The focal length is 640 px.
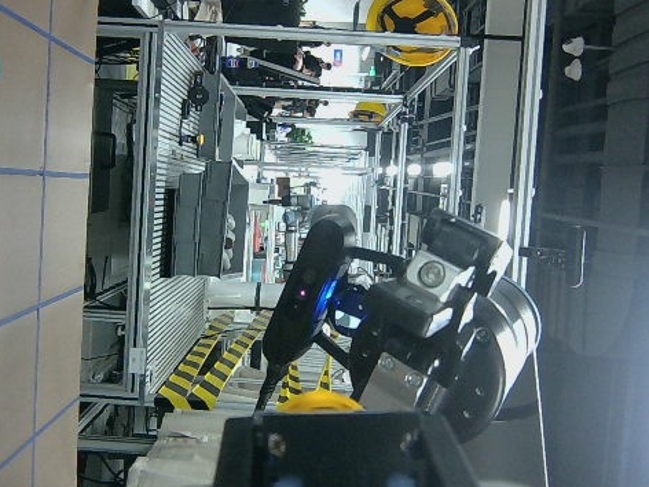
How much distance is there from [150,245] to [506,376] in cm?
175.8

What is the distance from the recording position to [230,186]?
2177 millimetres

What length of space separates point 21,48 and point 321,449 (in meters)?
1.02

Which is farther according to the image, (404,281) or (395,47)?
(395,47)

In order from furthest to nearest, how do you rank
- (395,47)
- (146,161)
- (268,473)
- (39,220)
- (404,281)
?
(395,47), (146,161), (39,220), (404,281), (268,473)

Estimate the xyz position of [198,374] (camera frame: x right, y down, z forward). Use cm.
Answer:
(-47.0, 49.0, 237.3)

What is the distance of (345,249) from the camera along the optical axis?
335 millimetres

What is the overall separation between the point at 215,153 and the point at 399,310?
242.0cm

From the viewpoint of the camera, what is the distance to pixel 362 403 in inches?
9.90

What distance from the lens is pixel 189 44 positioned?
7.451 ft

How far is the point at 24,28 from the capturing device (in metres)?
0.97

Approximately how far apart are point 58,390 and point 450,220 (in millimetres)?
1196

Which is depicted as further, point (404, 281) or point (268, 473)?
point (404, 281)

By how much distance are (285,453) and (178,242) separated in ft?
6.73

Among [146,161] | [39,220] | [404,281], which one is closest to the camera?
[404,281]

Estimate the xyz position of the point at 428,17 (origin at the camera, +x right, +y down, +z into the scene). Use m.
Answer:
(0.331, -0.723, 2.042)

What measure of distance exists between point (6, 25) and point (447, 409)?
91.2 centimetres

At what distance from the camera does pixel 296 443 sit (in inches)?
5.34

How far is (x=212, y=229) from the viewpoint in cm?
214.3

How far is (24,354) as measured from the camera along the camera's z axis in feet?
3.50

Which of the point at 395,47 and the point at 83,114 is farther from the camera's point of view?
the point at 395,47

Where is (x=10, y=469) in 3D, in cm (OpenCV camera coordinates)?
(-52.5, 37.9, 104.5)

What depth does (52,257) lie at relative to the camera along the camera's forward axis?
1.17 metres
